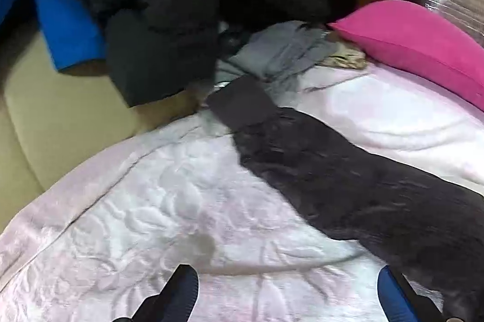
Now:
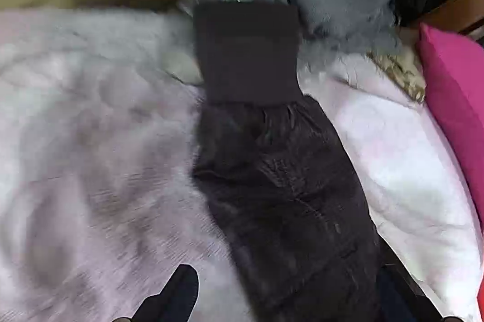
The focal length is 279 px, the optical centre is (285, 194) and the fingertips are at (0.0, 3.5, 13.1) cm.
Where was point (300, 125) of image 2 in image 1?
[281, 121]
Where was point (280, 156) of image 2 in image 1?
[281, 140]
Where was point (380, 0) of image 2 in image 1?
[290, 34]
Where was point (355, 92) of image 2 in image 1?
[326, 90]
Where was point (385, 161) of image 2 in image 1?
[371, 116]
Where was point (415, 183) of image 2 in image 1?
[400, 116]
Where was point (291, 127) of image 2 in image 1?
[278, 125]
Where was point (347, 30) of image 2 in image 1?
[281, 65]
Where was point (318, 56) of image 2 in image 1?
[287, 86]
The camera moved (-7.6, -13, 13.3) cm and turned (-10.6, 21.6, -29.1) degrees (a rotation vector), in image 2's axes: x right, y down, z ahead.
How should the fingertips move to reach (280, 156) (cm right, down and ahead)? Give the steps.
Match in image 1: (281, 140)
Lens distortion: small
Without the rotation = (281, 140) rotated by (10.6, -21.6, 29.1) degrees = (217, 58)
Shift in y = 58 - 156 = -98 px
Pixels from centre = 58 - 194 = -136 px
Depth = (focal length · move down - pixels from centre · move ahead) / shift = (279 · (-13) - (-136) · 13.3) / (-98) = (-3627 - (-1808.8)) / (-98) = -1818.2 / (-98) = 18.6 cm
Right of the camera = (x - centre x) · depth / focal length = (280 - 285) · 18.6 / 279 = -0.3 cm
Down from the camera = (y - centre y) · depth / focal length = (156 - 194) · 18.6 / 279 = -2.5 cm
Offset = (right, down, depth) - fingertips = (-0.3, -2.5, 18.6) - (0.0, 3.5, 13.1) = (-0.3, -6.0, 5.5) cm
Between the fingers? no
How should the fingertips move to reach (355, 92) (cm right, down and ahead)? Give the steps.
Match in image 1: (326, 90)
Lens distortion: small
Without the rotation = (326, 90) rotated by (10.6, -21.6, 29.1) degrees = (286, 40)
Shift in x = 286 - 355 = -69 px
Pixels from centre = 286 - 285 = 1 px
Depth = (focal length · move right - pixels from centre · move ahead) / shift = (279 · (-7.6) - 1 · 13.3) / (-69) = (-2120.4 - 13.3) / (-69) = -2133.7 / (-69) = 30.9 cm
Right of the camera ≈ 8.3 cm
Down from the camera ≈ -12.1 cm
Offset = (right, down, depth) - fingertips = (8.3, -12.1, 30.9) - (0.0, 3.5, 13.1) = (8.3, -15.6, 17.8) cm
Between the fingers? no
